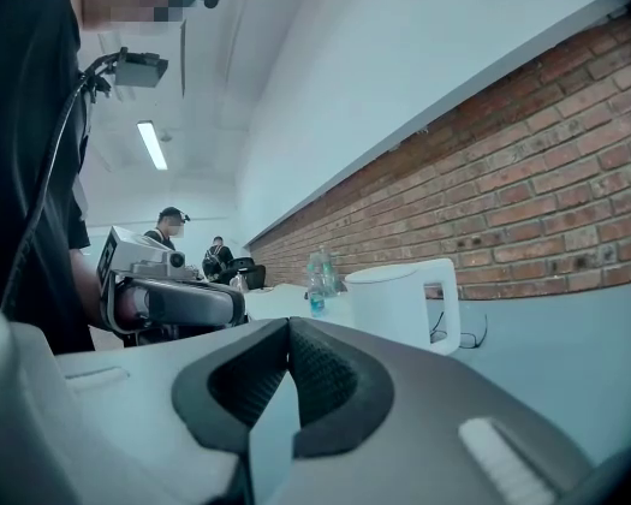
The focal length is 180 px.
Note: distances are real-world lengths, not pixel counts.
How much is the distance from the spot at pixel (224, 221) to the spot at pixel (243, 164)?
1.37 m
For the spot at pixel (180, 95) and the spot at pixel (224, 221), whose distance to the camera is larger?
the spot at pixel (224, 221)
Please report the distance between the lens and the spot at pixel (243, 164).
2.84 m
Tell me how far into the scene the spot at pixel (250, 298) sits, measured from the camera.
1.41 m
